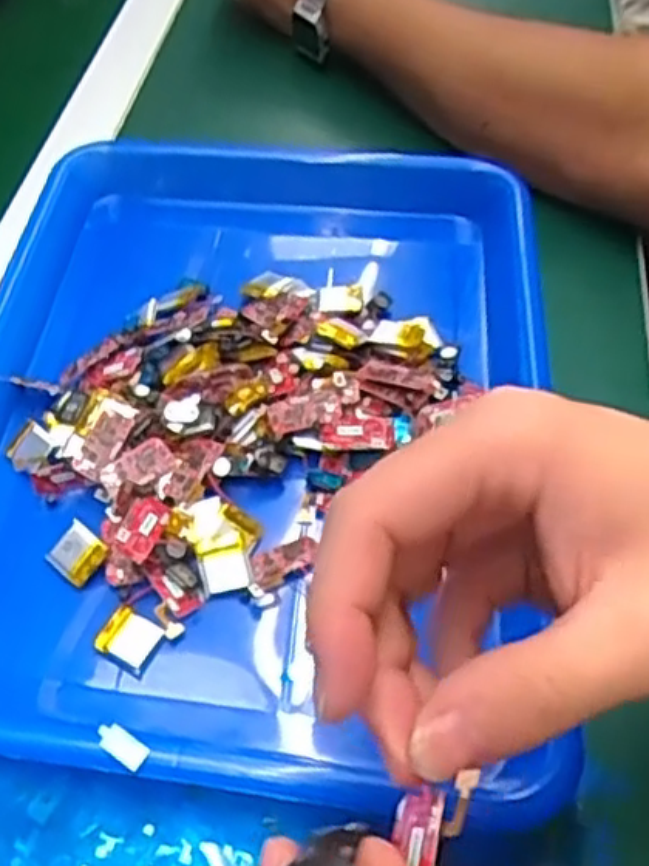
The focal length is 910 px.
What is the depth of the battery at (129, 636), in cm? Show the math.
Edges: (103, 624), (152, 655)
Real size ≈ 2.1 cm
Size in the image = sqrt((152 - 103)^2 + (655 - 624)^2) = 58 px
Distance from the camera = focal length * real size / size in the image = 910 * 2.1 / 58 = 32.9 cm
